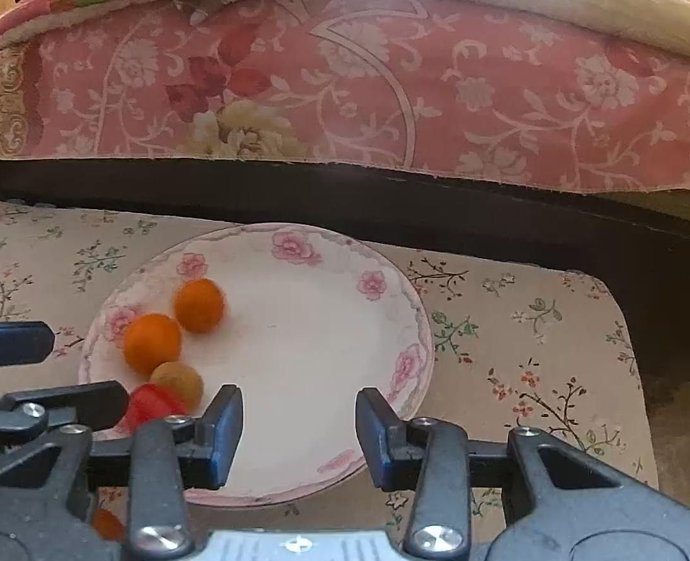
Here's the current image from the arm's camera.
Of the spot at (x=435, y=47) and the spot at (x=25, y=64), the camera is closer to the spot at (x=435, y=47).
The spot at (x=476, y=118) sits 27.3cm from the camera.
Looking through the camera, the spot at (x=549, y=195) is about 28.5cm away.
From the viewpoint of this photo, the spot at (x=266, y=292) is 28.4cm away.
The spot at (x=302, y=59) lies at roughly 28.2cm from the camera.
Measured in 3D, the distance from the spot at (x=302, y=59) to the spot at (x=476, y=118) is 11.6cm.
